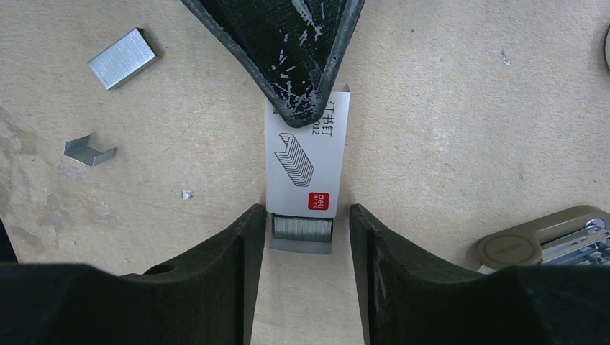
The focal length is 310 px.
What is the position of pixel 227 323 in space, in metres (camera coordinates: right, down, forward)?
(-0.021, 0.037, 0.078)

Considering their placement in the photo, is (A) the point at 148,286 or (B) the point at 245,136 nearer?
(A) the point at 148,286

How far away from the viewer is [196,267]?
2.92 inches

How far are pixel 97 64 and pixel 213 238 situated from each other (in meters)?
0.089

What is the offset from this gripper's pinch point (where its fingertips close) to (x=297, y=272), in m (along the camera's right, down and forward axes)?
(-0.005, 0.035, 0.016)

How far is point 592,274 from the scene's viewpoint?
0.034 m

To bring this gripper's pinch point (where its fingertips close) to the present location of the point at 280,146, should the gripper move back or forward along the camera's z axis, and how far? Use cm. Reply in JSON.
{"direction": "back", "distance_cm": 3.0}

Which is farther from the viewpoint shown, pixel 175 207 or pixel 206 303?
pixel 175 207

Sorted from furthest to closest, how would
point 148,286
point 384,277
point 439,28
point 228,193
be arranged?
1. point 228,193
2. point 439,28
3. point 384,277
4. point 148,286

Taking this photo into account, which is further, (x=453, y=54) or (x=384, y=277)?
(x=453, y=54)

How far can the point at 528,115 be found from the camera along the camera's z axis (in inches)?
5.34

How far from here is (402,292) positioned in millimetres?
63

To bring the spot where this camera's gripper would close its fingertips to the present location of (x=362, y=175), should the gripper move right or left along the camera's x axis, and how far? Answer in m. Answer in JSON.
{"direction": "right", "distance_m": 0.026}

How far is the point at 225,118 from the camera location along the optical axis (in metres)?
0.138

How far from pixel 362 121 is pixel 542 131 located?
3.20 inches

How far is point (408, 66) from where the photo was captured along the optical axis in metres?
0.129

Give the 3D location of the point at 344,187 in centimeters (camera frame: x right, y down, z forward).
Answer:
(1.6, 0.4, 14.8)

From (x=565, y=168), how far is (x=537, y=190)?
1.5cm

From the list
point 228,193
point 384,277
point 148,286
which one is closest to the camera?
point 148,286

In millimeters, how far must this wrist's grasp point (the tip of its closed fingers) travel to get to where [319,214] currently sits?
18

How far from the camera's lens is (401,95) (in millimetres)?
133

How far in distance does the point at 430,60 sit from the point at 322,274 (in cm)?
11.5

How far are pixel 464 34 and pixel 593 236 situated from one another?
10.9 centimetres

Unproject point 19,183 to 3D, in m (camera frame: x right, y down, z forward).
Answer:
(-0.141, 0.003, 0.149)

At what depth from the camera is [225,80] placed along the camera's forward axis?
0.132 metres

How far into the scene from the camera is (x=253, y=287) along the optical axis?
11.2cm

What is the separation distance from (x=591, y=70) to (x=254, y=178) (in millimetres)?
152
